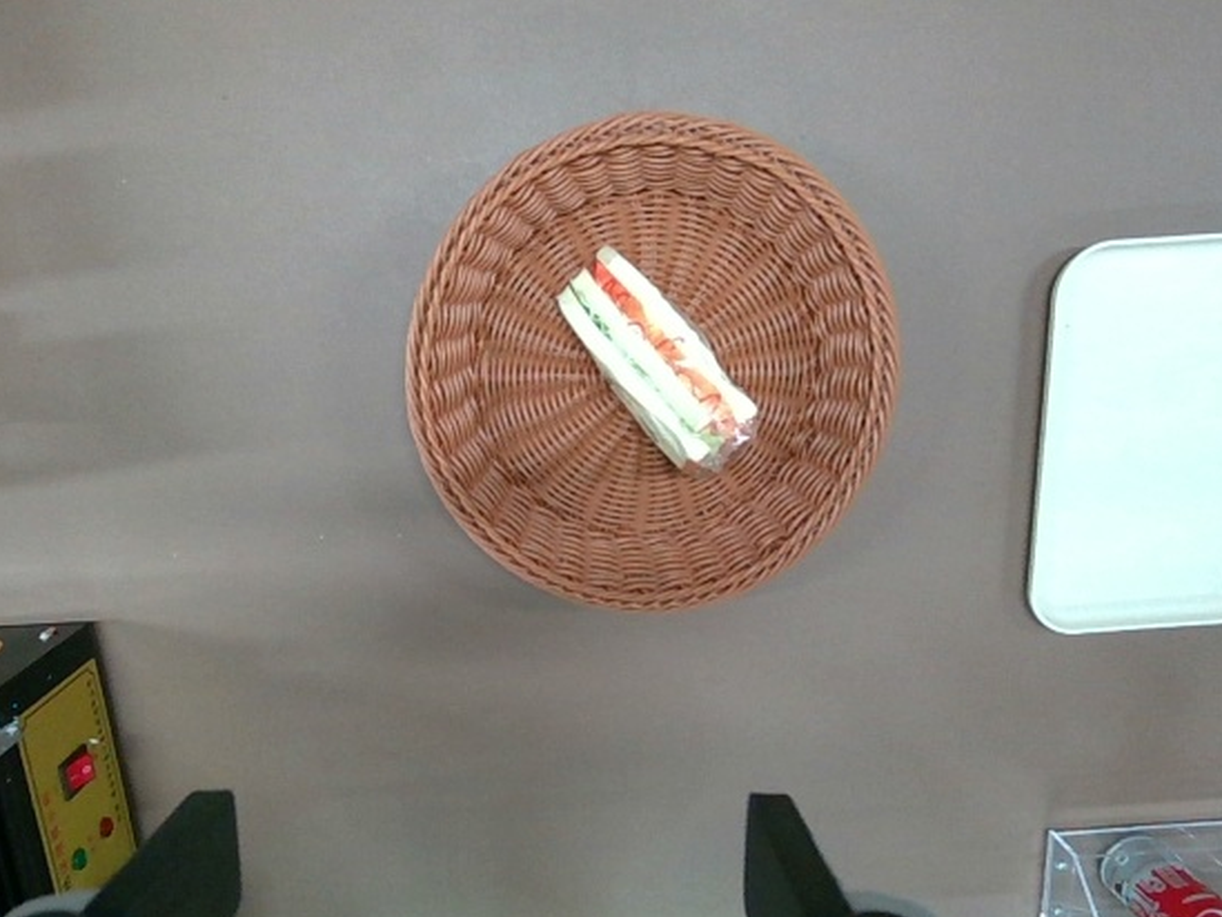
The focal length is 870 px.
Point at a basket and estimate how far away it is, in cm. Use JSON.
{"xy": [510, 464], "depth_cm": 57.2}
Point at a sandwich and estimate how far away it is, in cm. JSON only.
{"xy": [659, 357], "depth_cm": 47.6}
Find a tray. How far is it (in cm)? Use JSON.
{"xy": [1158, 428], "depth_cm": 57.9}
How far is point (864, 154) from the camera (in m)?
0.536
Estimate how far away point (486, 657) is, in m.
0.624
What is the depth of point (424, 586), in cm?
60.9
